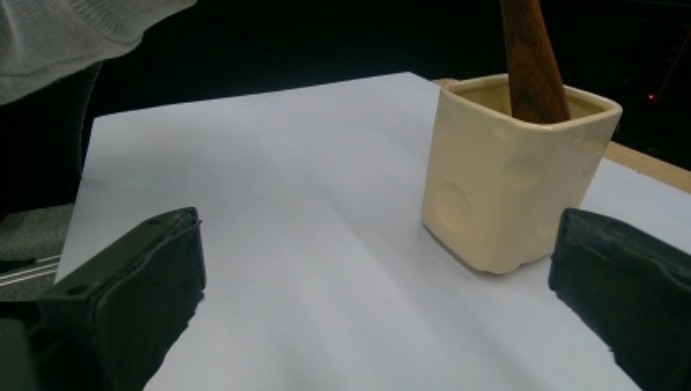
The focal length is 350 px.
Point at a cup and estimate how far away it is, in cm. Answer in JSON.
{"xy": [512, 166], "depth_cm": 18.7}
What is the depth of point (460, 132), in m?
0.21
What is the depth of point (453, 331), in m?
0.20
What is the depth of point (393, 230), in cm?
27.6
